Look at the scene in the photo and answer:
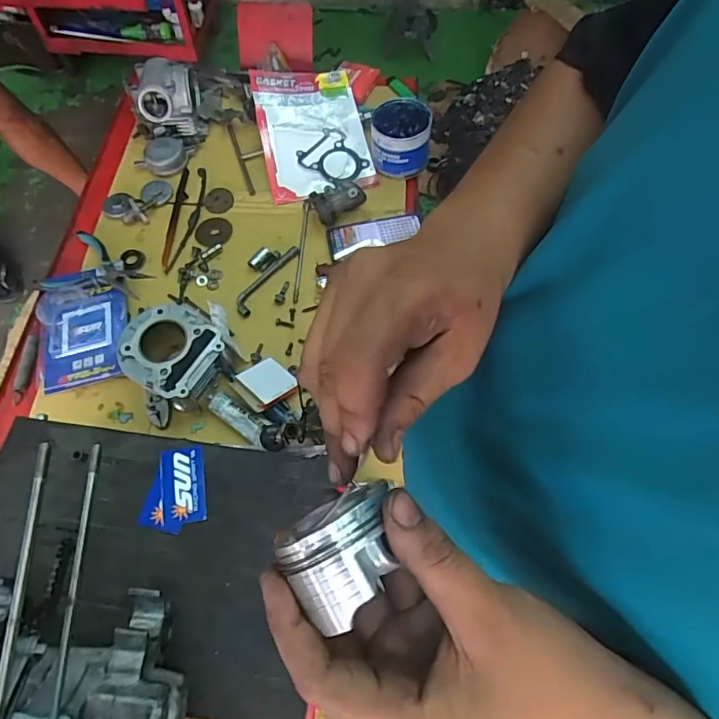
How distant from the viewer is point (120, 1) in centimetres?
154.0

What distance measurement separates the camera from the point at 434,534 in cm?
20.8

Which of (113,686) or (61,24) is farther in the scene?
(61,24)

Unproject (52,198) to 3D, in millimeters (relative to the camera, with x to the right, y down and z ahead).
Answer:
(-1074, -563, 1709)

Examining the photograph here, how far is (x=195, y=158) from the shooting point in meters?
0.903

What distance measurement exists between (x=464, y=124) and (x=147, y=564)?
1.859m

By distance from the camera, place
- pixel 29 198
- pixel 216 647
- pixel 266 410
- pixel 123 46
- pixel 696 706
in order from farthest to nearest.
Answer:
1. pixel 123 46
2. pixel 29 198
3. pixel 266 410
4. pixel 216 647
5. pixel 696 706

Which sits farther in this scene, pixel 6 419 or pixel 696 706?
pixel 6 419

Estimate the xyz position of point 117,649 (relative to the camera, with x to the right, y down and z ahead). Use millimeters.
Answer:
(-189, 225, 402)

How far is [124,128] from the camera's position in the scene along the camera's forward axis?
91.3 cm

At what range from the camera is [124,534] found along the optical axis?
489 millimetres

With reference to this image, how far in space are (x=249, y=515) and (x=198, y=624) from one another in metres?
0.099

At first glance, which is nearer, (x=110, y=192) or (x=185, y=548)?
(x=185, y=548)

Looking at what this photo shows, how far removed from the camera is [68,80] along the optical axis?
6.313 feet

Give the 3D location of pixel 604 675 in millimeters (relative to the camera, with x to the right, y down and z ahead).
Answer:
(98, 126, 214)

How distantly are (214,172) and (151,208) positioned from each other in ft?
0.421

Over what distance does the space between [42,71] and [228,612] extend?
234.2 centimetres

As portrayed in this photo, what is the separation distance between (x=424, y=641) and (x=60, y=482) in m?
0.432

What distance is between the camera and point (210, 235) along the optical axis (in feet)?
2.749

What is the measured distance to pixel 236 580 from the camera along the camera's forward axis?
47.9cm

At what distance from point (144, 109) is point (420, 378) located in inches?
35.04

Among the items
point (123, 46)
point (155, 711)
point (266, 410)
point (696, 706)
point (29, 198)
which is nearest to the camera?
point (696, 706)

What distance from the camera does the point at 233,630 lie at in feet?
1.528
